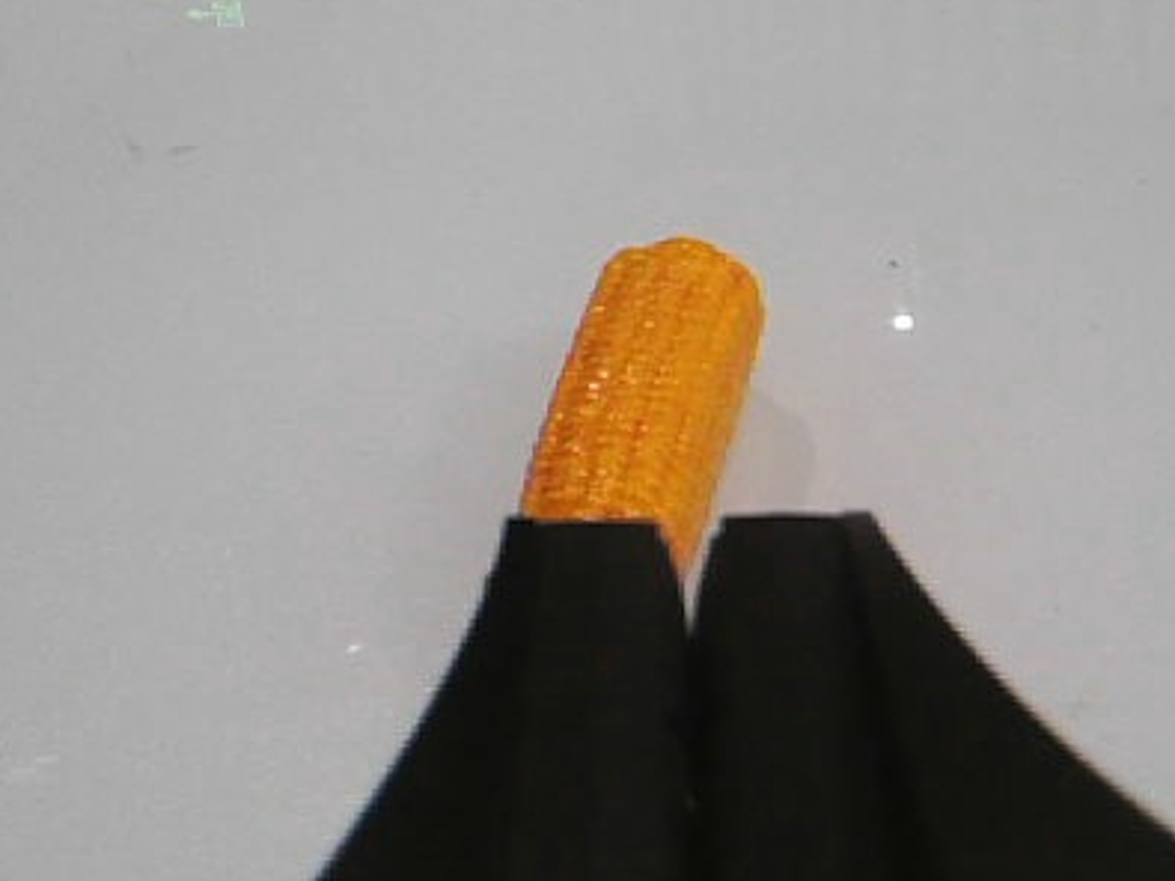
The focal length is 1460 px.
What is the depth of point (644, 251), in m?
0.383
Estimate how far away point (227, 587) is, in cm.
35.2
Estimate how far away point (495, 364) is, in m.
0.419
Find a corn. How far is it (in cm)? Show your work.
Location: (655, 370)
Endpoints: (565, 366), (740, 424)
Size in pixels = sqrt((740 - 565)^2 + (424 - 366)^2) = 184 px
Physical size: about 4.4 cm
Distance = focal length * physical size / size in pixels = 1460 * 4.4 / 184 = 34.9 cm
